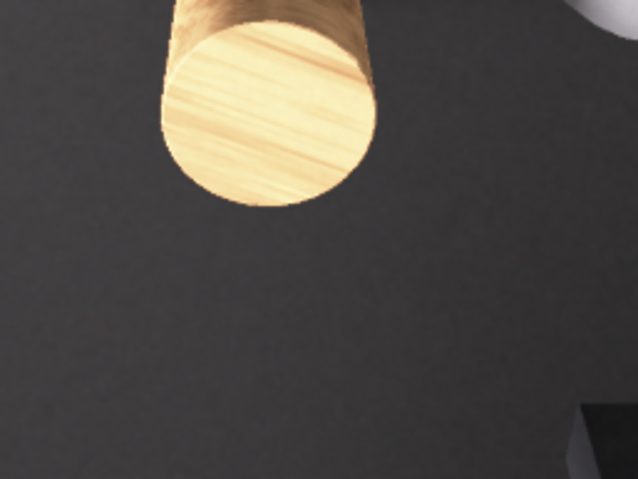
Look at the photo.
<question>Check which of the cylinder at <269, 38> and the spot at pixel <90, 405> is farther from the camera.</question>
<answer>The spot at pixel <90, 405>.</answer>
<question>Using depth, how far is the cylinder at <269, 38> from the spot at pixel <274, 170>?</question>
<answer>24 millimetres.</answer>
<question>Which has the larger distance to the camera, the spot at pixel <584, 388> or the spot at pixel <333, 140>?</question>
<answer>The spot at pixel <584, 388>.</answer>
